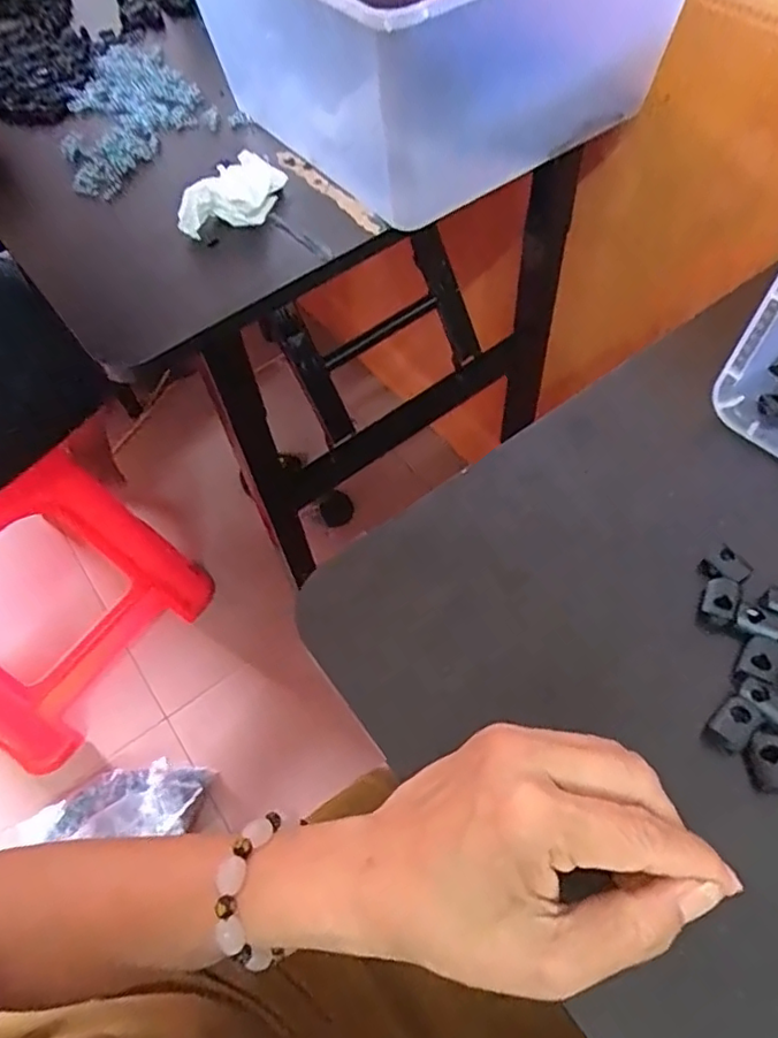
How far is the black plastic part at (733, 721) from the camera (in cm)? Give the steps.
Endpoints: (750, 702), (717, 747)
Real size ≈ 2.3 cm
Size in pixels = √((750 − 717)² + (747 − 702)²) = 56 px
Focal length ≈ 660 px
Depth = focal length × real size / size in pixels = 660 × 2.3 / 56 = 27.1 cm
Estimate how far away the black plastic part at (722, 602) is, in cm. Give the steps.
Endpoints: (720, 577), (720, 626)
Real size ≈ 2.3 cm
Size in pixels = 626 − 577 = 49 px
Depth = focal length × real size / size in pixels = 660 × 2.3 / 49 = 31.0 cm
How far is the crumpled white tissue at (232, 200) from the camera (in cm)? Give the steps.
Endpoints: (184, 234), (278, 168)
Real size ≈ 8.5 cm
Size in pixels = √((278 − 184)² + (234 − 168)²) = 115 px
Depth = focal length × real size / size in pixels = 660 × 8.5 / 115 = 48.8 cm
